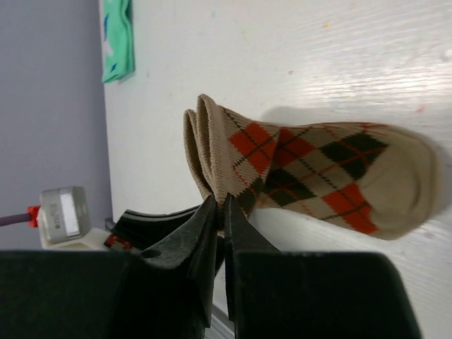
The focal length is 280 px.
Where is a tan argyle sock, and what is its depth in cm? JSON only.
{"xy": [363, 176], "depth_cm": 18.8}
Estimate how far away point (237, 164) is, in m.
0.169
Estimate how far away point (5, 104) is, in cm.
52.9
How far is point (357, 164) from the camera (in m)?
0.191
